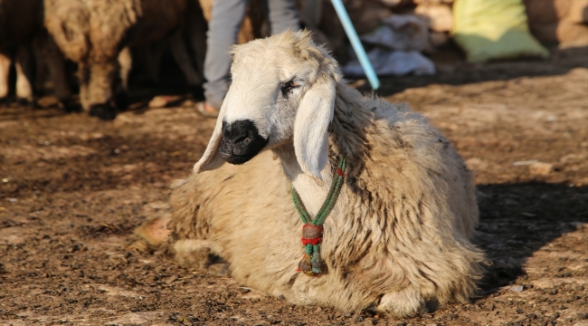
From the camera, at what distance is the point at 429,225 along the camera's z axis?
6207 mm

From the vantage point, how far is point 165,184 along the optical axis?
406 inches

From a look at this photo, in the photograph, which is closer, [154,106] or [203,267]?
[203,267]

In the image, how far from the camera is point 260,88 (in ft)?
18.6

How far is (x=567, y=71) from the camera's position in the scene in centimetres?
1759

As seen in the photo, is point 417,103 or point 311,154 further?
point 417,103

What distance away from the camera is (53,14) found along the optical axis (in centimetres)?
1373

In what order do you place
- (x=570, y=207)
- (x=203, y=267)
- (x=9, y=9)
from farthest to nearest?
1. (x=9, y=9)
2. (x=570, y=207)
3. (x=203, y=267)

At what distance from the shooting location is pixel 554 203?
30.0ft

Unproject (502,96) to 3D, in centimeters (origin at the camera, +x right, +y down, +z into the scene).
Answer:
(218, -69, 1525)

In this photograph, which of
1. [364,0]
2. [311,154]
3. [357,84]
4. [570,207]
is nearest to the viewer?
[311,154]

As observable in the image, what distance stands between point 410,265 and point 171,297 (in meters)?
1.15

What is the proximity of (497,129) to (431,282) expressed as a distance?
686 centimetres

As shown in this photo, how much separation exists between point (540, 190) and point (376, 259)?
12.5 ft

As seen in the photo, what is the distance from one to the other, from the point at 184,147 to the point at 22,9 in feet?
7.95

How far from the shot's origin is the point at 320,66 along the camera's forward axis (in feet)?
19.2

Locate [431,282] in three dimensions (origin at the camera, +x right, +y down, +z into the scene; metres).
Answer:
(0.57, 0.49, 6.07)

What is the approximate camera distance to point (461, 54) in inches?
795

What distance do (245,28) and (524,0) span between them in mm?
7610

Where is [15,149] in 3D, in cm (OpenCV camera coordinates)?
(-229, -11, 1203)

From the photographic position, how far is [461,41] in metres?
20.0

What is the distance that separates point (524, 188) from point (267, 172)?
309 centimetres
